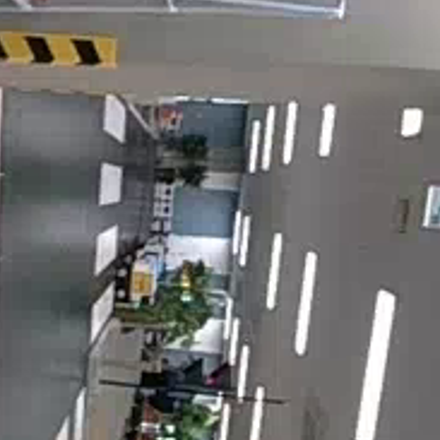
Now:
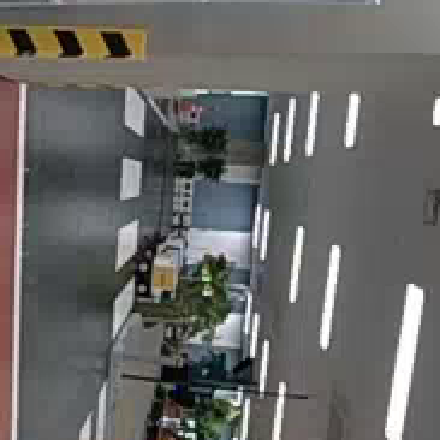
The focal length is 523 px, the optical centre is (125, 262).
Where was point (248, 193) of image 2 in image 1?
[229, 200]
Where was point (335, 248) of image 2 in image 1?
[310, 255]
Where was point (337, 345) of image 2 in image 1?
[313, 350]
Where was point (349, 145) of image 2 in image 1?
[324, 153]
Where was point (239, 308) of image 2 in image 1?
[218, 314]
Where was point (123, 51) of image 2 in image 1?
[94, 58]
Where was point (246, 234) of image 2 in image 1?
[226, 240]
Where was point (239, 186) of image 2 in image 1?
[219, 193]
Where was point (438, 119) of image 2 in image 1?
[407, 129]
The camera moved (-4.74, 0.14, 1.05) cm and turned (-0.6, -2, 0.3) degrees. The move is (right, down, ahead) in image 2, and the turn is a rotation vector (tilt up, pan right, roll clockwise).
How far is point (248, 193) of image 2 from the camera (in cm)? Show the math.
Match in image 1: (229, 200)
Lens distortion: small
Without the rotation = (229, 200) rotated by (0.6, 2, -0.3) degrees = (248, 193)
Shift in x = 248 - 248 = 0 px, too small to triangulate
Depth by eye ≈ 1415.7 cm
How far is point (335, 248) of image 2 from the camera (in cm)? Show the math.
Match in image 1: (310, 255)
Lens distortion: small
Without the rotation = (310, 255) rotated by (0.6, 2, -0.3) degrees = (331, 248)
Shift in x = 331 - 335 = -4 px, too small to triangulate
Depth by eye ≈ 625.5 cm
